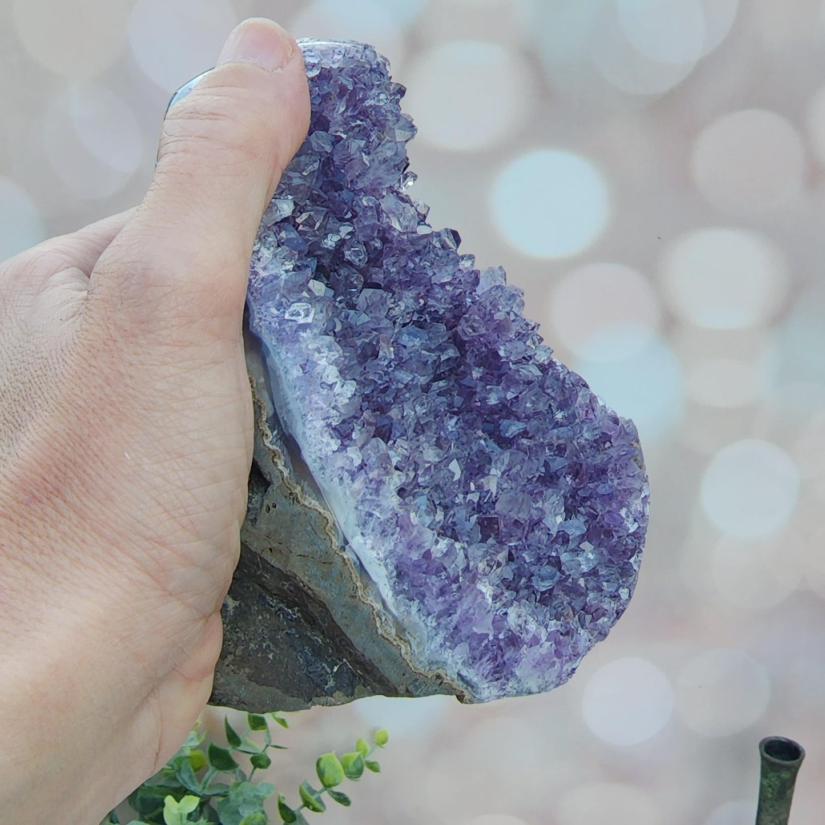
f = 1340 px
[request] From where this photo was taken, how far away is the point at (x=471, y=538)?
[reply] 27.3 cm
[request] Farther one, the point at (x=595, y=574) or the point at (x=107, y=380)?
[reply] the point at (x=595, y=574)
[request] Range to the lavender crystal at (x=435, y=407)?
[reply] 27.7 cm
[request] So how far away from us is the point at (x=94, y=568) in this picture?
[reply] 25.1 cm
